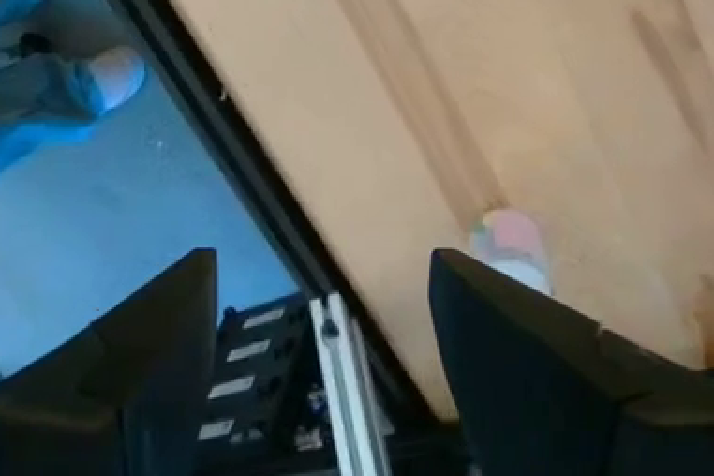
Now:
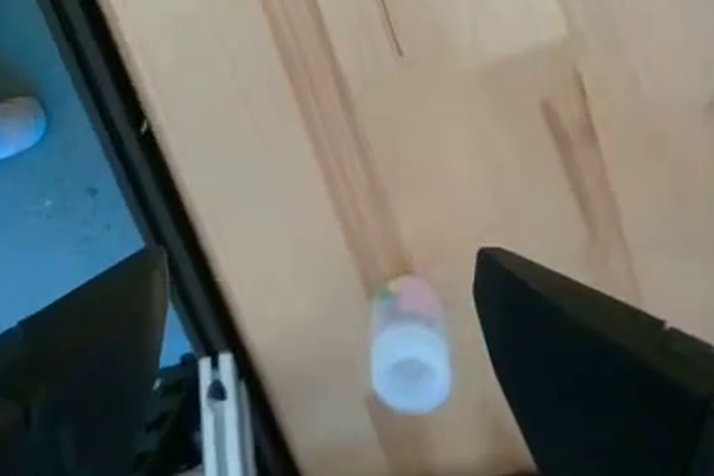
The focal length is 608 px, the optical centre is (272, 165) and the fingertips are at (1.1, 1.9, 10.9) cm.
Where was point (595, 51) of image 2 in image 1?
out of view
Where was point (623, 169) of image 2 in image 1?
out of view
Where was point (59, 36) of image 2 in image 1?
[126, 18]
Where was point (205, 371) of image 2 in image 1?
[317, 311]
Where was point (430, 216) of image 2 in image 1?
[519, 146]
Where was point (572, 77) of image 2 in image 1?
out of view
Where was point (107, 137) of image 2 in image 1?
[187, 107]
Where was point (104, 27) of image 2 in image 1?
[167, 6]
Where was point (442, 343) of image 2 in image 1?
[541, 276]
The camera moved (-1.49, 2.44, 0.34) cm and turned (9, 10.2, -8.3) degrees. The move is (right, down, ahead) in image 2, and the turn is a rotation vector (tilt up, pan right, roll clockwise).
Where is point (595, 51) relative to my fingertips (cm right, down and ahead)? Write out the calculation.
Match in image 1: out of view, so can't triangulate
Depth ≈ 25.1 cm
Right of the camera ≈ 13.5 cm
Down from the camera ≈ -4.7 cm
From the fingertips = (right, down, depth) - fingertips = (13.5, -4.7, 25.1) - (1.1, 1.9, 10.9) = (12.4, -6.6, 14.2) cm
Between the fingers? no
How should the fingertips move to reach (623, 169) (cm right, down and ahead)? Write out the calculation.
Match in image 1: out of view, so can't triangulate
Depth ≈ 26.2 cm
Right of the camera ≈ 15.3 cm
Down from the camera ≈ 0.2 cm
From the fingertips = (right, down, depth) - fingertips = (15.3, 0.2, 26.2) - (1.1, 1.9, 10.9) = (14.2, -1.7, 15.3) cm
Between the fingers? no
